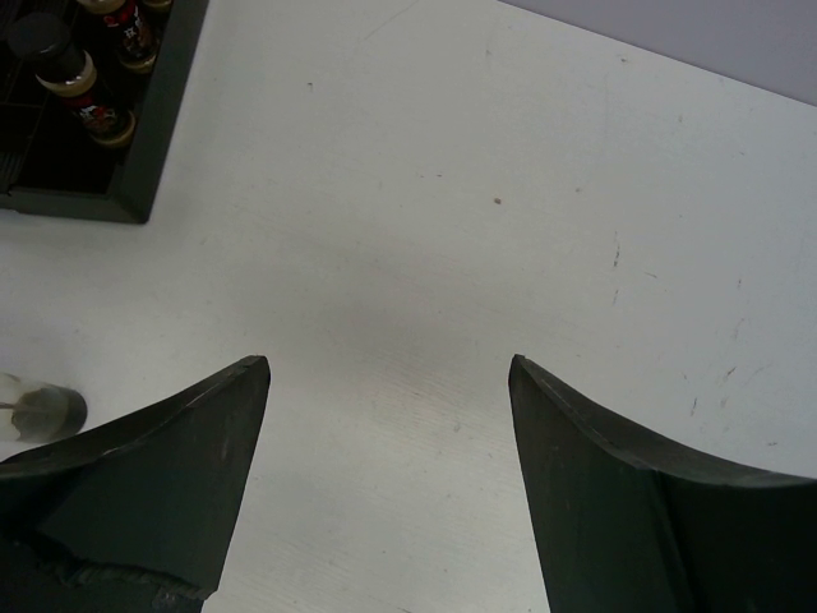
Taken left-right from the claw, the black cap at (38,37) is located 10 inches to the left.
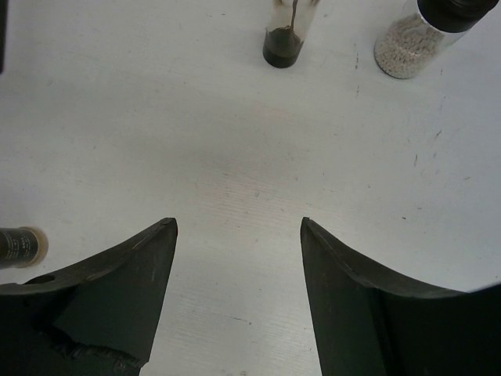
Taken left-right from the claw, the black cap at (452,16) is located 7 inches to the right.
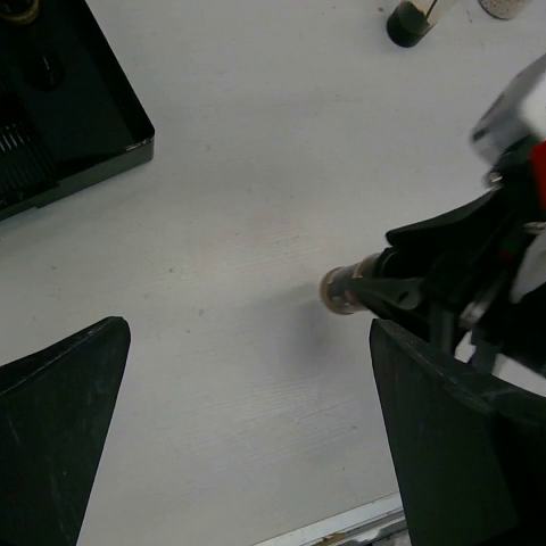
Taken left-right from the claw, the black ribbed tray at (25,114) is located 7 inches to the left.
